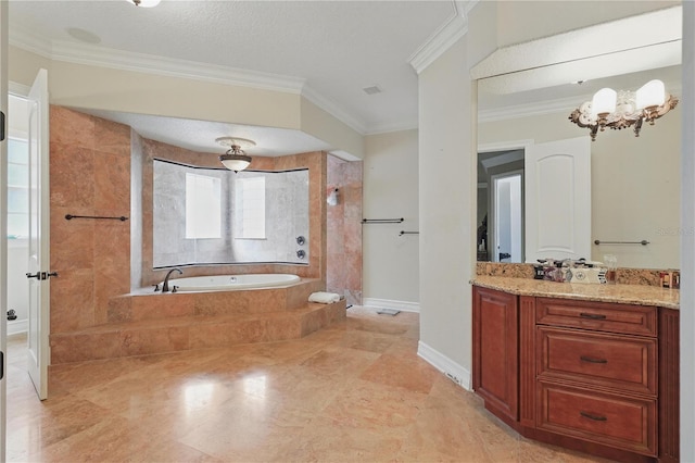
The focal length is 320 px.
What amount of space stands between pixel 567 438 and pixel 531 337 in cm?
56

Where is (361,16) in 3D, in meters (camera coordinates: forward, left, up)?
(2.48, -0.11, 1.67)

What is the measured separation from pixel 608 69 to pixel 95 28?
150 inches

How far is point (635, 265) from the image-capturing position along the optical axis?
2025 mm

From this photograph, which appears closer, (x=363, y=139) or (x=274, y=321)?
(x=274, y=321)

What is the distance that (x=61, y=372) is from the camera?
265 cm

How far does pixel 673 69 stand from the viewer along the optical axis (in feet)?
6.19

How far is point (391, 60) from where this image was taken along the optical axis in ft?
10.2

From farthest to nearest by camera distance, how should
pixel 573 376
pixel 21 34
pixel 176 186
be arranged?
pixel 176 186 > pixel 21 34 > pixel 573 376

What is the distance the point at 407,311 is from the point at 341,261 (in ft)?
4.40

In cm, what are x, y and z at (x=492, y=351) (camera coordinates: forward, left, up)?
(206, -94, -77)

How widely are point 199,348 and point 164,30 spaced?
9.45 feet

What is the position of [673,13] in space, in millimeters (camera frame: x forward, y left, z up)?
(1677, -1712, 1142)

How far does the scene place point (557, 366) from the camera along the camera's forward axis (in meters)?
1.76

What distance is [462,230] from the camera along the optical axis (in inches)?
99.2

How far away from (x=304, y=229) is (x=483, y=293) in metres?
3.16

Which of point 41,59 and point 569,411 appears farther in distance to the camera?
point 41,59

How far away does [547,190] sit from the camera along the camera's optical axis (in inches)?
91.2

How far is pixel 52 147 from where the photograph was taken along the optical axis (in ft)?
9.40

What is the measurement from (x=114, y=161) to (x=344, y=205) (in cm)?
311

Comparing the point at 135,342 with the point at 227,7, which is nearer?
the point at 227,7

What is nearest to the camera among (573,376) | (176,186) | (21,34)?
(573,376)

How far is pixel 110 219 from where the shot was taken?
3.26 meters
